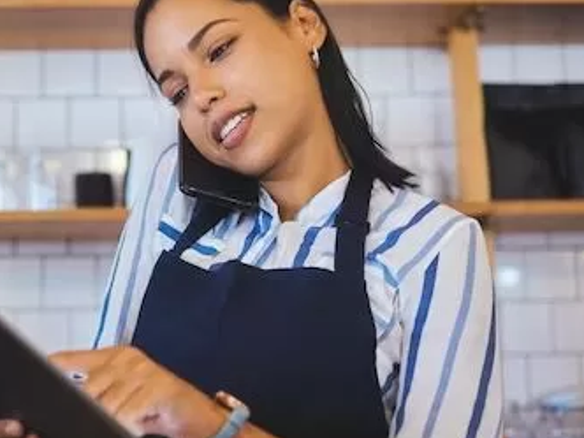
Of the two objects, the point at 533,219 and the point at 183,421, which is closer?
the point at 183,421

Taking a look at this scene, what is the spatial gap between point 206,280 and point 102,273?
74 cm

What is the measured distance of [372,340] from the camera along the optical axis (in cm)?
83

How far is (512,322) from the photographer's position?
167cm

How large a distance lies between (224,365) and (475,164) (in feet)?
2.47

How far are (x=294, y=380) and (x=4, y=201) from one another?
2.53ft

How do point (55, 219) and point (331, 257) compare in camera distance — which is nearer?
point (331, 257)

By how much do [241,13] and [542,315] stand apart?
37.6 inches

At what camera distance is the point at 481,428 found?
0.76m

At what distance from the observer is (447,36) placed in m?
1.64

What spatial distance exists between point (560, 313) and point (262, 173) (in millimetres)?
906

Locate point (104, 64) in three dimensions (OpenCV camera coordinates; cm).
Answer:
(-29, -24, 165)

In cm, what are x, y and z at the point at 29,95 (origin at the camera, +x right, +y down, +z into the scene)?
(-40, -19, 164)

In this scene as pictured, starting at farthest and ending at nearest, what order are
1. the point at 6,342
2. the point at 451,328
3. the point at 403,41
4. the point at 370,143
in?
the point at 403,41 > the point at 370,143 > the point at 451,328 > the point at 6,342

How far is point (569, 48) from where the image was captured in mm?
1742

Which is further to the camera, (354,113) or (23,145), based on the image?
(23,145)

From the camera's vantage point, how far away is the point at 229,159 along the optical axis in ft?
2.86

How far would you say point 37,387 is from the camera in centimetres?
59

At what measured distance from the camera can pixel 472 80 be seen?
5.12ft

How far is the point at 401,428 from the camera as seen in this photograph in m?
0.76

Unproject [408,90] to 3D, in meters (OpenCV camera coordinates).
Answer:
(0.18, -0.20, 1.70)

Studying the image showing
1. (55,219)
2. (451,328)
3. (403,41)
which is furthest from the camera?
(403,41)

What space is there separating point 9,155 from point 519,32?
2.57ft
